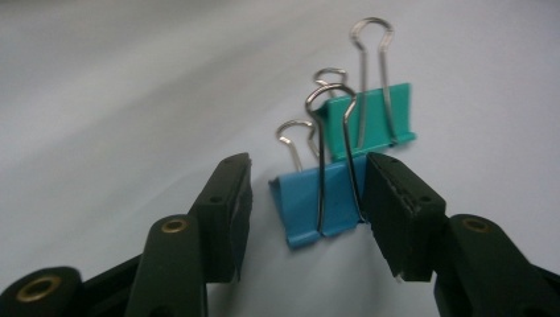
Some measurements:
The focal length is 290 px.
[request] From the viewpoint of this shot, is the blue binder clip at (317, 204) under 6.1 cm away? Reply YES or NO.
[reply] NO
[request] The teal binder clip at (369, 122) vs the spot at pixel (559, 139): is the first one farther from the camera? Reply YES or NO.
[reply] NO
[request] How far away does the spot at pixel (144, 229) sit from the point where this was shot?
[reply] Close to 10.6 cm.
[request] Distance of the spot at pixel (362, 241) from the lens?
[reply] 11.5 cm from the camera.
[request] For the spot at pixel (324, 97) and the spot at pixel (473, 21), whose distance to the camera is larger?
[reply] It's the spot at pixel (473, 21).
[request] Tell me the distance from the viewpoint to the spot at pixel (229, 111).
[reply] It's roughly 13.5 cm from the lens.
